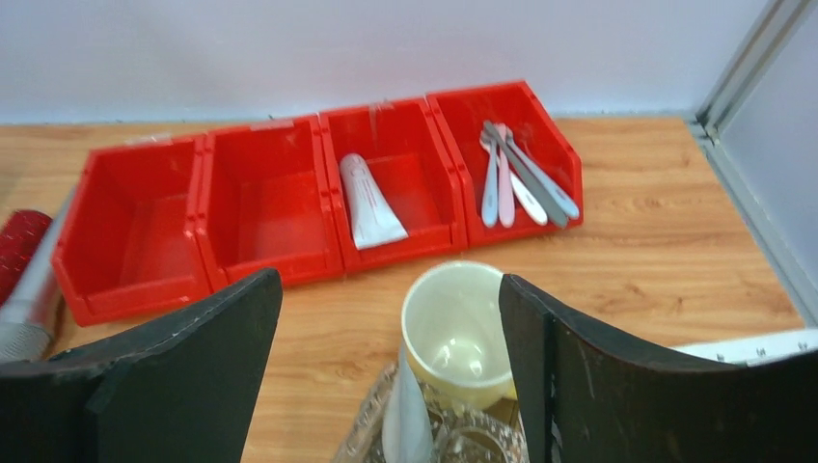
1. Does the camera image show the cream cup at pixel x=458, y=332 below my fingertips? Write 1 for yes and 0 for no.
1.
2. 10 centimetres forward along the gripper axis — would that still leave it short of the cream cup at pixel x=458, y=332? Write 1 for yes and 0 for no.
0
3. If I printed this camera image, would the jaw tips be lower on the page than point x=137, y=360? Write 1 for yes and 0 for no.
0.
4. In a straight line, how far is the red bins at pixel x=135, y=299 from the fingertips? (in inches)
Right now, the red bins at pixel x=135, y=299 is 12.8 inches from the gripper tips.
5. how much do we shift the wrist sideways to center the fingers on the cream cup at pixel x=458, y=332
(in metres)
Centering the tool tip on the cream cup at pixel x=458, y=332 calls for a sideways translation of 0.046 metres right.
